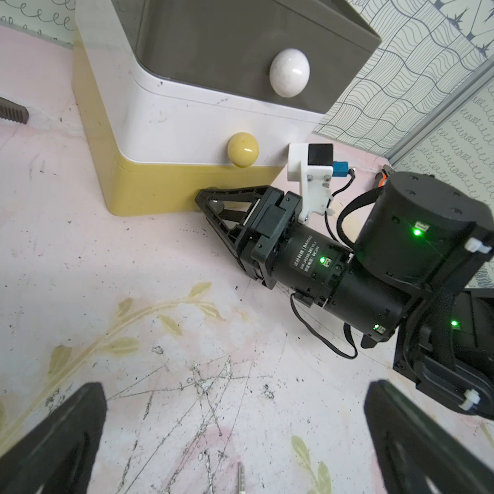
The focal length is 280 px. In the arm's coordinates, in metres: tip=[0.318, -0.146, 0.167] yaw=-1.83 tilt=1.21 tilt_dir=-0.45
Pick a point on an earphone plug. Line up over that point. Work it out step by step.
Earphone plug: at (241, 474)
Spot straight below the gripper: (145, 445)
Gap right in the picture ≈ 0.079 m
Gap up in the picture ≈ -0.015 m
Picture right, in the arm's axes = (cos(yaw), sin(yaw)) = (cos(-1.83), sin(-1.83)) = (-0.256, -0.967)
Picture up, in the arm's axes = (-sin(yaw), cos(yaw)) = (0.967, -0.256)
Move = gap right * picture right + gap up * picture up = 0.079 * (-0.256, -0.967) + (-0.015) * (0.967, -0.256) = (-0.035, -0.073) m
Goal = tip + move = (0.318, -0.146) + (-0.035, -0.073) = (0.283, -0.219) m
Length of the move = sqrt((-0.035)^2 + (-0.073)^2) = 0.081 m
Lined up before the move (within 0.02 m)? 0.081 >= 0.02, so no
